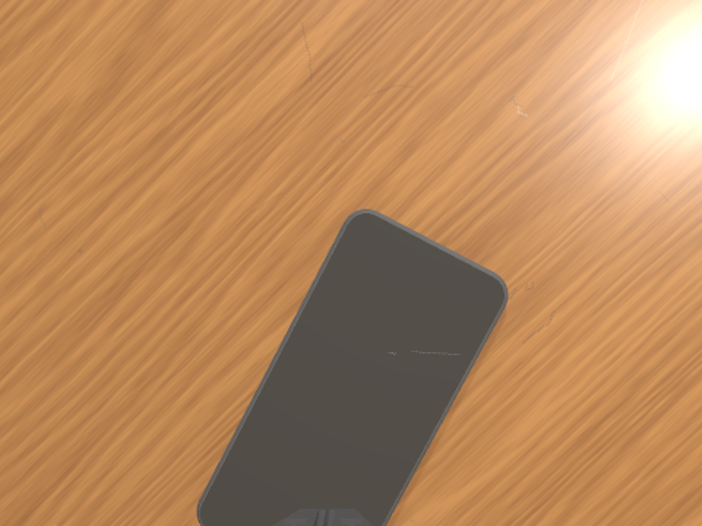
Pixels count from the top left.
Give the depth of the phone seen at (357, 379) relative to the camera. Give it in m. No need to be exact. ~0.25 meters
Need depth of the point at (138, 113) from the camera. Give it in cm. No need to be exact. ~26 centimeters
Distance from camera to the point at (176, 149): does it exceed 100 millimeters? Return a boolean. True
